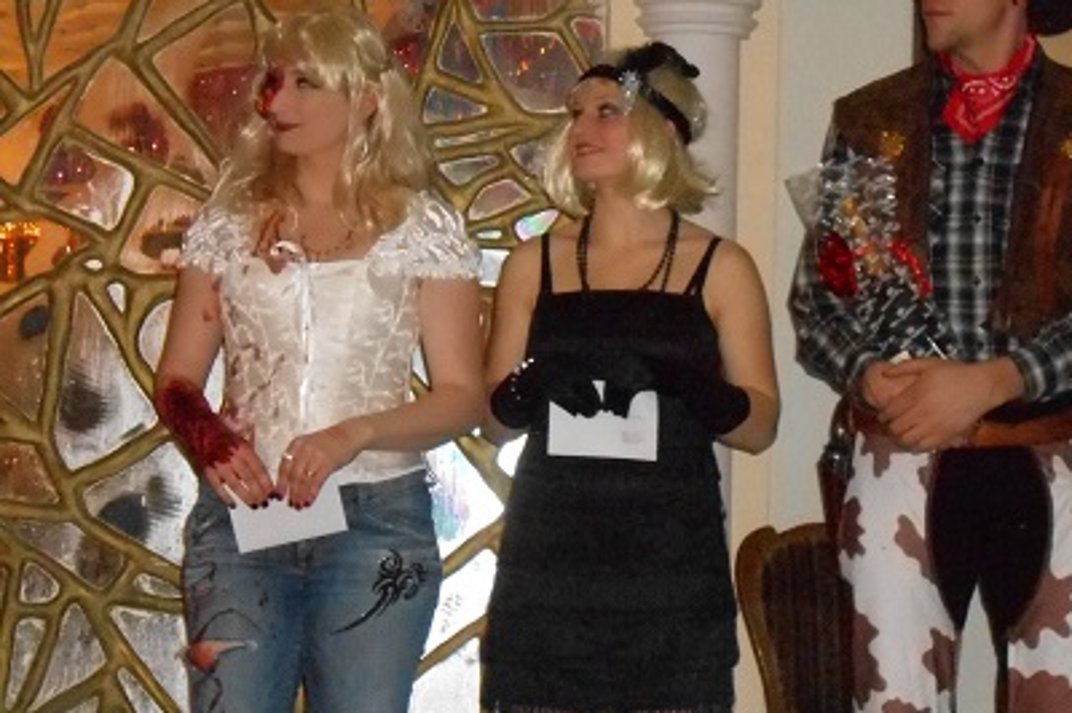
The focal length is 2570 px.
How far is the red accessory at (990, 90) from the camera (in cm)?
374.0
